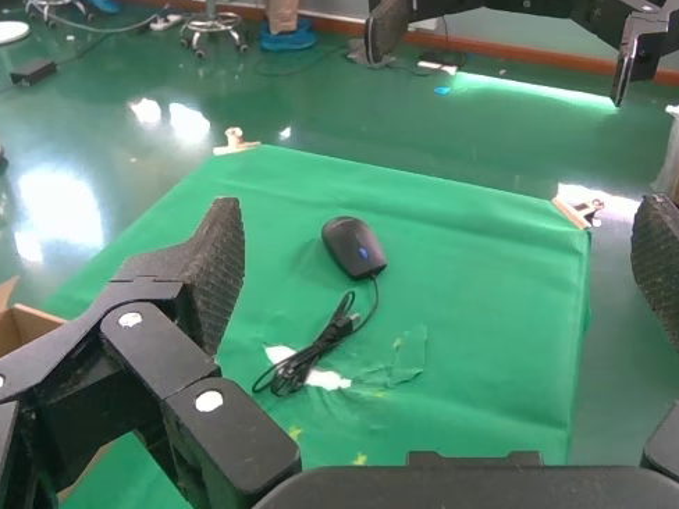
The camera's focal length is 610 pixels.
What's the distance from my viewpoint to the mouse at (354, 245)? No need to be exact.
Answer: Roughly 75 cm from the viewpoint.
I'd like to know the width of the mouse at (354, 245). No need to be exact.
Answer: Something like 6 cm.
